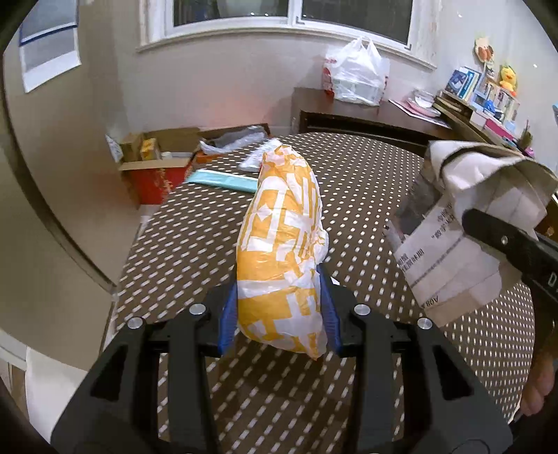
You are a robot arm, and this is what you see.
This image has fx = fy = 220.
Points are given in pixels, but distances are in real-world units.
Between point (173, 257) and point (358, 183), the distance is 24.5 cm.
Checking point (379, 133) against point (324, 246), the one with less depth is point (324, 246).
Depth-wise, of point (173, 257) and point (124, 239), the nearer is point (173, 257).
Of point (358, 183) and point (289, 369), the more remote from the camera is point (358, 183).
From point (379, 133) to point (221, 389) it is 83.8 cm.
